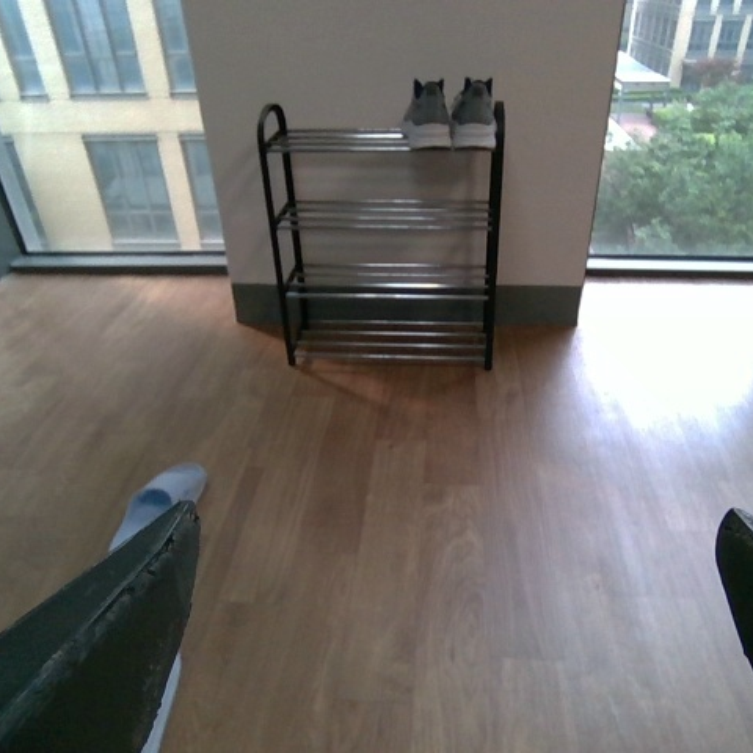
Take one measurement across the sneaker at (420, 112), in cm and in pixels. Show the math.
Actual size ≈ 8.3 cm
Edge pixels: (405, 114), (448, 111)
Size in pixels = √((448 − 405)² + (114 − 111)²) = 43 px
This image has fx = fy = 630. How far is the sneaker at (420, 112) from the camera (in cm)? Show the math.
Distance = focal length × actual size ÷ size in pixels = 630 × 8.3 ÷ 43 = 121.6 cm
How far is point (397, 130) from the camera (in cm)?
134.5
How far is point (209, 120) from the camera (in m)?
1.362
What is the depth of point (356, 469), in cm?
107.4
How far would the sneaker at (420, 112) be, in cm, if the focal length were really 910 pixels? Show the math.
Distance = focal length × actual size ÷ size in pixels = 910 × 8.3 ÷ 43 = 175.7 cm
